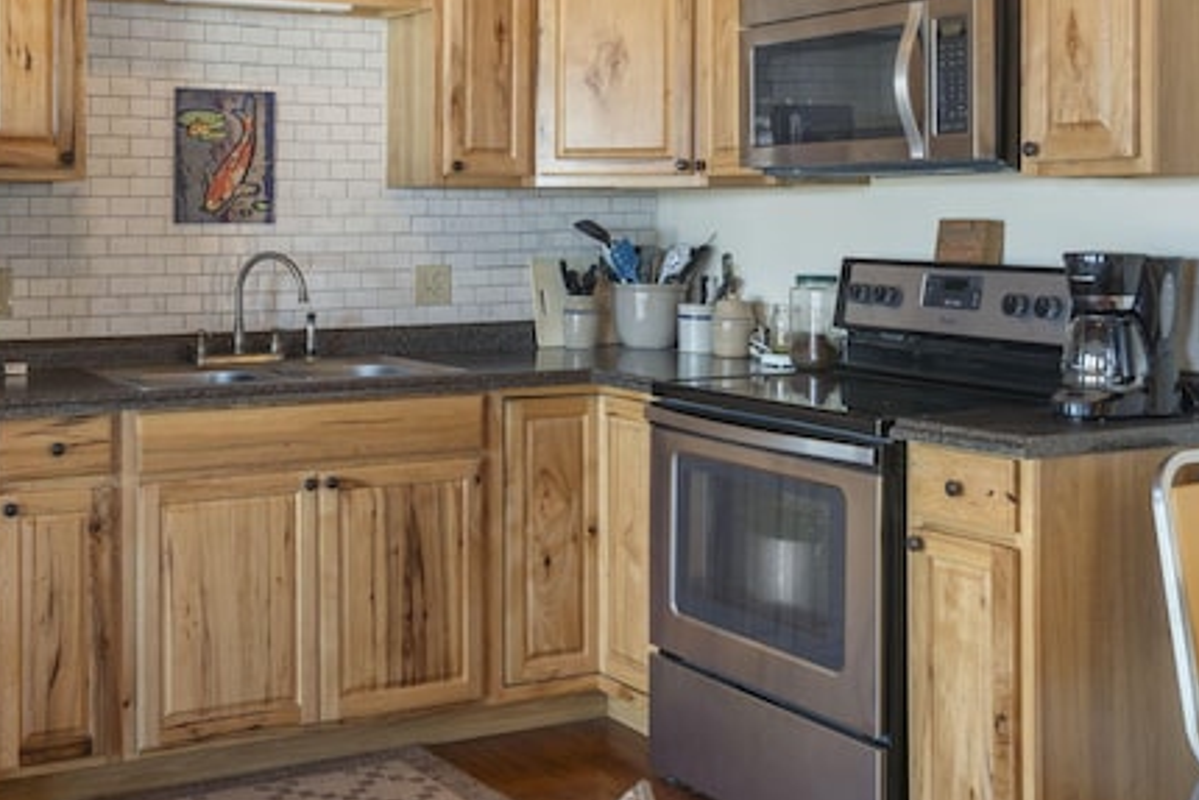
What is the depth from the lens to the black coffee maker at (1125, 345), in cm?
315.0
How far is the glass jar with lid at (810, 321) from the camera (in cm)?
415.6
